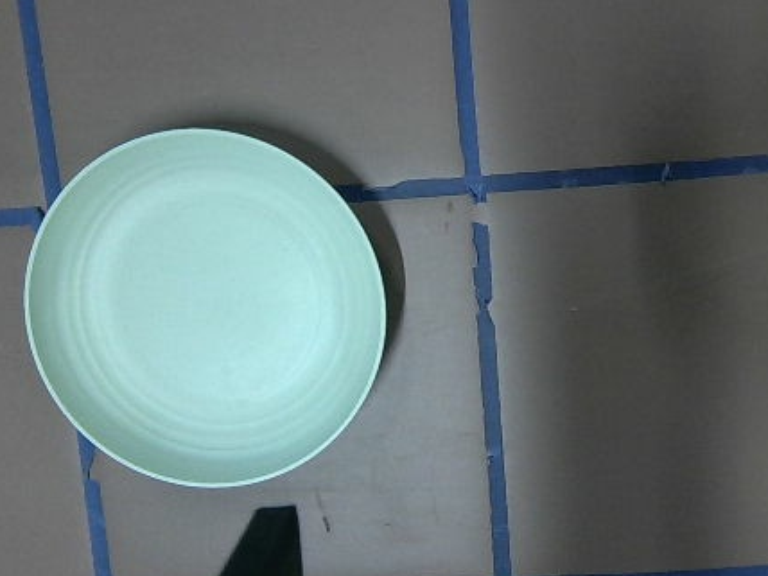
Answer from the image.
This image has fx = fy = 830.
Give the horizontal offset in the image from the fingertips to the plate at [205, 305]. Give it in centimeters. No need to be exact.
Something like 17 centimeters to the left.
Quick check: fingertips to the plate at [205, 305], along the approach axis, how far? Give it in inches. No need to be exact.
The plate at [205, 305]: 12 inches.
